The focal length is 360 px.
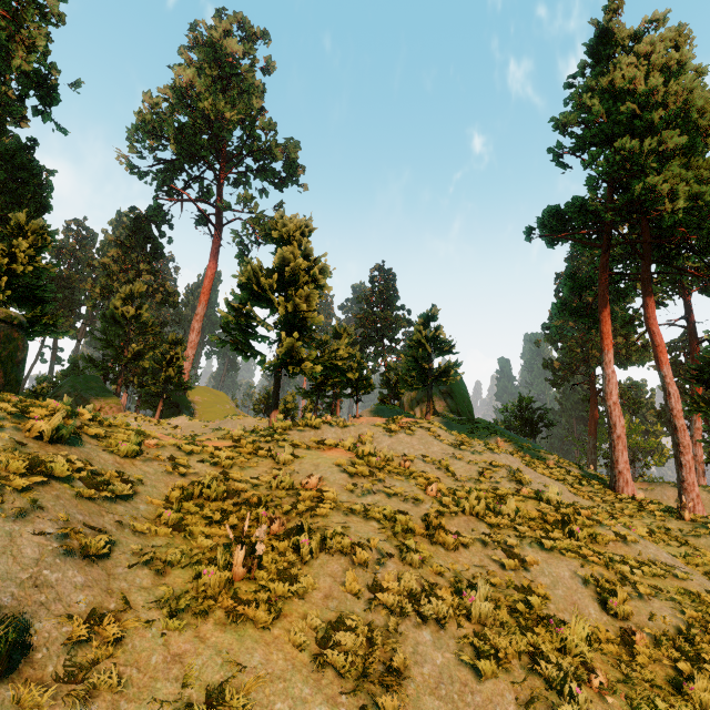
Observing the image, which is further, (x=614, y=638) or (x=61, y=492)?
(x=614, y=638)

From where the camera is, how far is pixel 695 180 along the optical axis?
15.7 m

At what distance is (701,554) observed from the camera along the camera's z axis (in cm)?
1019

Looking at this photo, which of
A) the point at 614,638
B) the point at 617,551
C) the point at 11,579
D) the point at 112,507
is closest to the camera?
the point at 11,579

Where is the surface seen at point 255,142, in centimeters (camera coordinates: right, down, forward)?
(-1308, -2798, 4675)

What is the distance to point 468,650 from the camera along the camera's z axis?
4633mm

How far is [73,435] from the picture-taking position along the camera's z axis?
22.6 ft

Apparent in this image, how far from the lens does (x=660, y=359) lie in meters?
15.6

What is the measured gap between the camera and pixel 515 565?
21.8 feet

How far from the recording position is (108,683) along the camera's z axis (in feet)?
10.3

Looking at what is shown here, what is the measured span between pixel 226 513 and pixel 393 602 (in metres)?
3.30

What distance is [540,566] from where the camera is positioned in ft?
22.5

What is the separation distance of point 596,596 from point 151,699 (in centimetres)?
707

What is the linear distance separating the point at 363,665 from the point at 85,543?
3617mm

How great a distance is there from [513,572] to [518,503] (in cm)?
398

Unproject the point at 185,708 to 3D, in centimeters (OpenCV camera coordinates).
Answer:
(-149, 312, 313)

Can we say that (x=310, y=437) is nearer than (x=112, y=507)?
No

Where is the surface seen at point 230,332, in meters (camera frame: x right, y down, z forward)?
(-5.73, -1.04, 16.30)

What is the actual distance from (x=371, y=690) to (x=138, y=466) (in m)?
5.72

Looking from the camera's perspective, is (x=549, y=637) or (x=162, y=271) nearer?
(x=549, y=637)

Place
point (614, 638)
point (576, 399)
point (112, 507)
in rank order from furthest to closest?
point (576, 399), point (614, 638), point (112, 507)

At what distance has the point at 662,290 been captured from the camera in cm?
2717

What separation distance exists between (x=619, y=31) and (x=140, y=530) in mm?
28964
